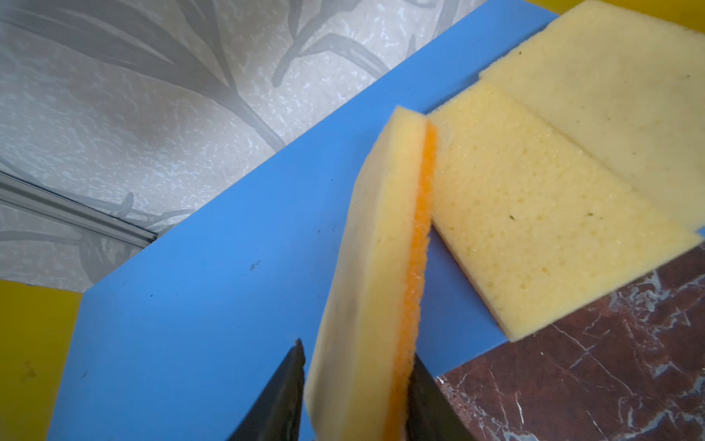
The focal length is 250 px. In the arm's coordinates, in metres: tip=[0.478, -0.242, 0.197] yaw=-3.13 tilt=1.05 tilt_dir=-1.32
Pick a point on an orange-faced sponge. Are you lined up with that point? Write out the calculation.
Orange-faced sponge: pixel (383, 293)
Going straight down, the gripper lands at: (378, 365)
Offset right in the image: about 0.019 m
Offset up in the image: about 0.018 m
Image right, in the arm's axes = (cos(yaw), sin(yaw)) = (cos(-3.13), sin(-3.13)) = (-1.000, -0.012)
Image up, in the arm's axes = (-sin(yaw), cos(yaw)) = (0.012, -1.000)
Move = offset right * image right + offset up * image up = 0.019 * (-1.000, -0.012) + 0.018 * (0.012, -1.000) = (-0.019, -0.018) m
Target = tip + move = (0.478, -0.242) + (-0.019, -0.018) = (0.459, -0.260) m
Distance to move = sqrt((-0.019)^2 + (-0.018)^2) = 0.026 m
Lined up (within 0.02 m)? 0.026 >= 0.02, so no
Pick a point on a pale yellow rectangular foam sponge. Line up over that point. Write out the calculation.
Pale yellow rectangular foam sponge: pixel (549, 230)
Going straight down, the gripper lands at: (378, 365)
Offset right in the image: about 0.084 m
Offset up in the image: about 0.043 m
Image right, in the arm's axes = (cos(yaw), sin(yaw)) = (cos(-3.13), sin(-3.13)) = (-1.000, -0.012)
Image up, in the arm's axes = (-sin(yaw), cos(yaw)) = (0.012, -1.000)
Move = offset right * image right + offset up * image up = 0.084 * (-1.000, -0.012) + 0.043 * (0.012, -1.000) = (-0.083, -0.044) m
Target = tip + move = (0.478, -0.242) + (-0.083, -0.044) = (0.395, -0.286) m
Distance to move = sqrt((-0.083)^2 + (-0.044)^2) = 0.094 m
Lined up already (within 0.02 m)? 0.094 >= 0.02, so no
